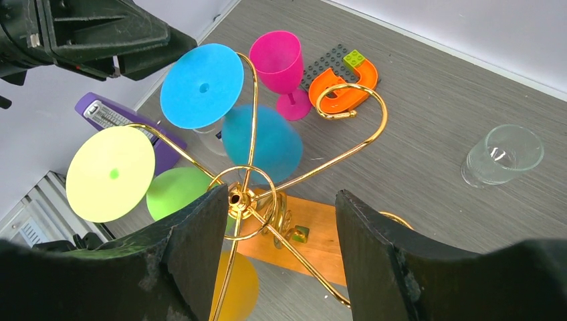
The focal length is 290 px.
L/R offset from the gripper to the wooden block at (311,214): 2 inches right.
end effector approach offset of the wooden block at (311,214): 7 inches.
